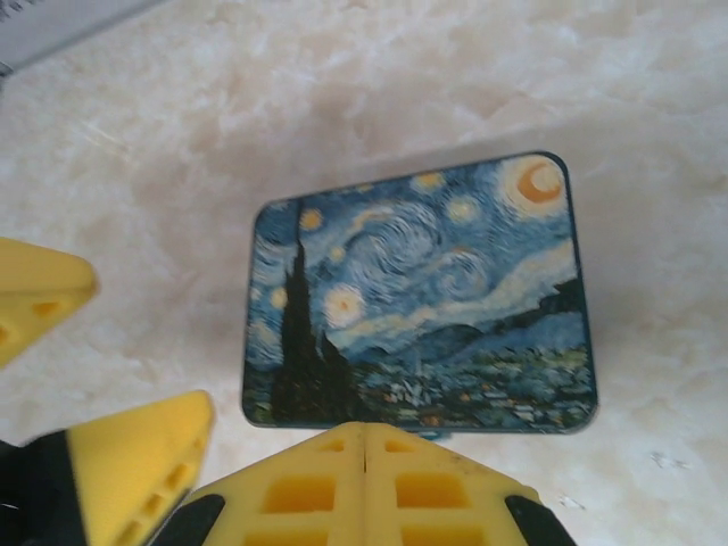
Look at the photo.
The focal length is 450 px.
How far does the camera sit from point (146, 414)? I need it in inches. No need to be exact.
7
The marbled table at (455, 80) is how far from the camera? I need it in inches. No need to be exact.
13
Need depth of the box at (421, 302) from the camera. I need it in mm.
215
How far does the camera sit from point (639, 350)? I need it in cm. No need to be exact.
24
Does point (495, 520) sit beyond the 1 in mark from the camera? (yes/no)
Yes
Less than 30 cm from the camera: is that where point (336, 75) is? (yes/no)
No
